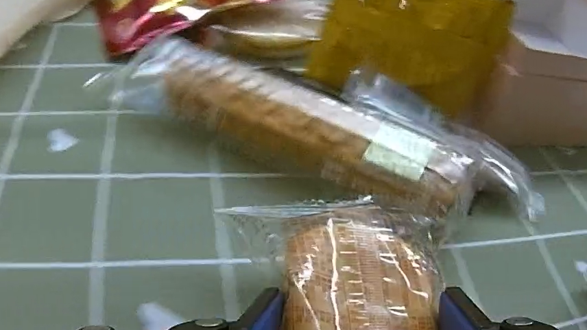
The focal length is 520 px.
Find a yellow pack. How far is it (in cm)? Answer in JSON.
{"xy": [406, 31], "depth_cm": 26.3}
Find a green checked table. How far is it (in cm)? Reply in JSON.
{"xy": [84, 216], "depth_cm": 18.8}
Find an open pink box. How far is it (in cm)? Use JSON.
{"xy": [578, 79], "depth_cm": 28.5}
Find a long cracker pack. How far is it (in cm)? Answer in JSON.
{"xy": [290, 127], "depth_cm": 22.1}
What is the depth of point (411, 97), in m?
0.27
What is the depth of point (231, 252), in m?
0.20
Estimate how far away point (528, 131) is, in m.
0.30
